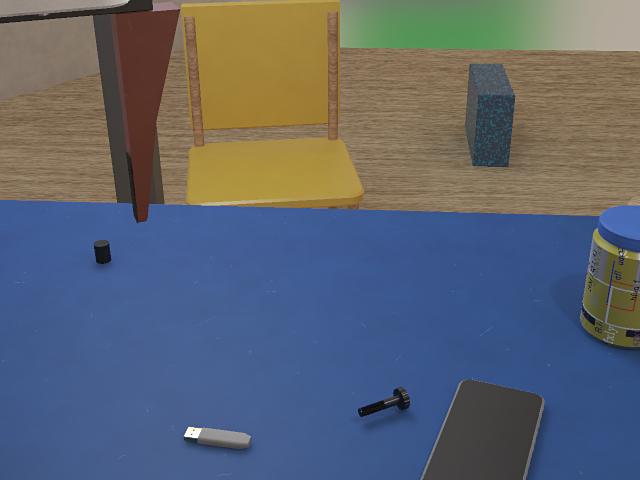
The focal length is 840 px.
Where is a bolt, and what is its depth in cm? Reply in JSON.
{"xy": [395, 400], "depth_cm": 71.2}
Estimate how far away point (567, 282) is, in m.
0.910
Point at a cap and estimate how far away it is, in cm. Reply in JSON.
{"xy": [102, 251], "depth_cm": 94.9}
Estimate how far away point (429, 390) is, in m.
0.744
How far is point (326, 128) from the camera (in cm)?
384.6
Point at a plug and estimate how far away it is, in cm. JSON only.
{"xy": [218, 437], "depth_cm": 67.9}
